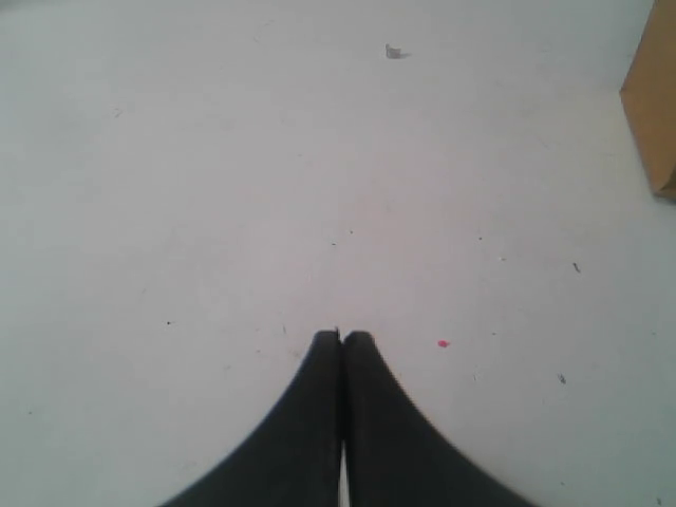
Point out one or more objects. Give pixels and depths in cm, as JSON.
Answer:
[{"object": "bag", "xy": [654, 106], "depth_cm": 29.7}, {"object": "crumb", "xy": [393, 51], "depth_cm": 42.6}]

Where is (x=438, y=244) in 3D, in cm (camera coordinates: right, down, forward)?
(5.5, 0.8, 28.1)

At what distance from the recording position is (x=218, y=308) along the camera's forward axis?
260mm

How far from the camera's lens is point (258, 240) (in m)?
0.293

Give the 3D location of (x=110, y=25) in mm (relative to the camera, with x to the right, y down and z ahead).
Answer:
(-215, -194, 499)

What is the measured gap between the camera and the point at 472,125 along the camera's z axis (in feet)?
1.157

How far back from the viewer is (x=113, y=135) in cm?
37.7

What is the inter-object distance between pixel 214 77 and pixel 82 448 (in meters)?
0.297

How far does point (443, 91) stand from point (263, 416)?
0.876 feet

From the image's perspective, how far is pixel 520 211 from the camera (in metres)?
0.294

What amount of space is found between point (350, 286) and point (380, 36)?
10.49 inches

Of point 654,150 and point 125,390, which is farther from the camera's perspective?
point 654,150

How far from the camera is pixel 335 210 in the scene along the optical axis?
1.003ft

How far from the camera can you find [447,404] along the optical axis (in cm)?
21.6

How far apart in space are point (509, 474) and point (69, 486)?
0.167 meters

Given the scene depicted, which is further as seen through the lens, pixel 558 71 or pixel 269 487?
pixel 558 71

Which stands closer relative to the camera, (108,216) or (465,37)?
(108,216)

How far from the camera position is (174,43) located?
466 mm
